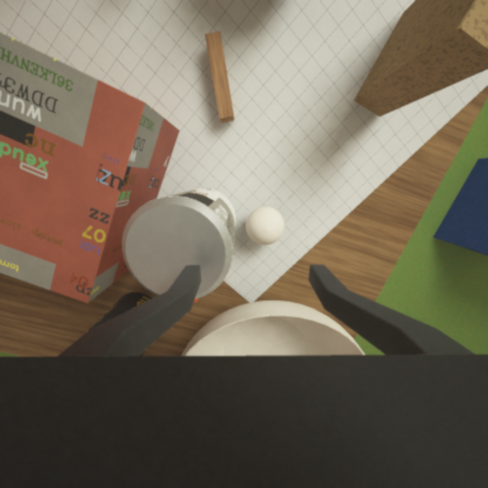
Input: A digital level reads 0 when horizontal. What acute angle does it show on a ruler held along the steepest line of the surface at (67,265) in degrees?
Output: approx. 0°
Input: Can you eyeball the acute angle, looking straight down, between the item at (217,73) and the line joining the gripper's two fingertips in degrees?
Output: approx. 81°
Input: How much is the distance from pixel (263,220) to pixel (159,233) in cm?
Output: approx. 10.9 centimetres
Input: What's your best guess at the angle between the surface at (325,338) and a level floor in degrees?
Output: approx. 38°
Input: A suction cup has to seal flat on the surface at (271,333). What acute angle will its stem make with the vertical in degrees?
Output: approx. 0°
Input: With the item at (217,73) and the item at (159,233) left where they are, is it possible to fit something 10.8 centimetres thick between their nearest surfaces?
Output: no
